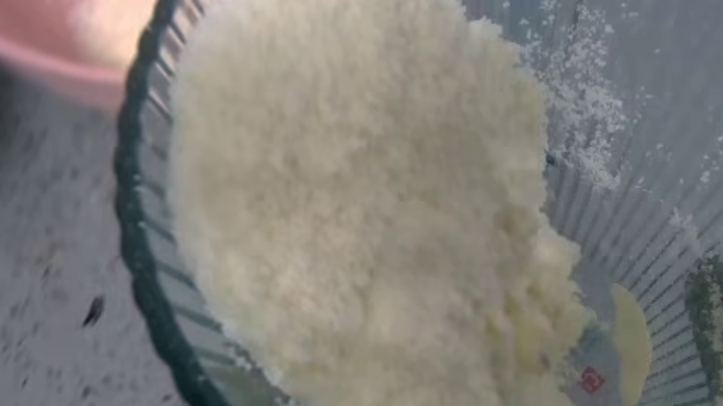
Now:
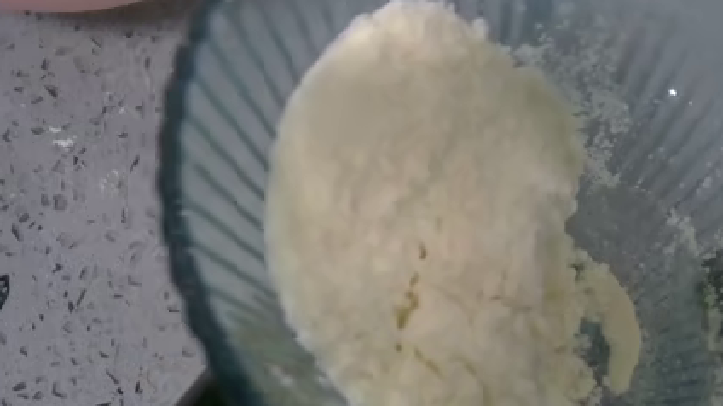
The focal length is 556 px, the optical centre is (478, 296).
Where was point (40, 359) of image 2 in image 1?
[122, 359]
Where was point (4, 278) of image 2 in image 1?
[100, 298]
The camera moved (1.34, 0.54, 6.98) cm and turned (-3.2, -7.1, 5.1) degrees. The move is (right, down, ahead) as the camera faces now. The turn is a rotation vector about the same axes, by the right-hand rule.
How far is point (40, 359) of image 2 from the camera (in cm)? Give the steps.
In image 1: (122, 359)
Lens distortion: small
With the camera's turn undone = (122, 359) rotated by (3.2, 7.1, -5.1) degrees = (219, 351)
Parallax in x = 219 - 40 = 179 px
Pixels from centre = 219 - 478 = -259 px
Depth = (focal length · move right - pixels from centre · move ahead) / parallax = (556 · 1.34 - (-259) · 6.98) / 179 = (745.04 - (-1807.82)) / 179 = 2552.86 / 179 = 14.3 cm
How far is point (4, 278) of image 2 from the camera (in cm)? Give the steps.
In image 1: (100, 298)
Lens distortion: too large to triangulate
Depth by eye ≈ 14.2 cm
